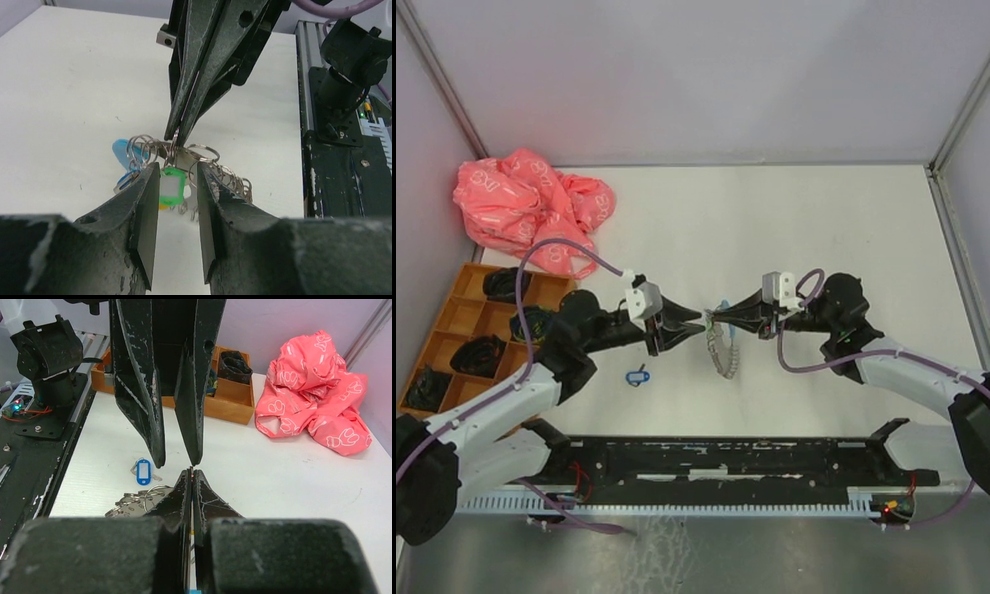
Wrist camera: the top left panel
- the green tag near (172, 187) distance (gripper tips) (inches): 1.2
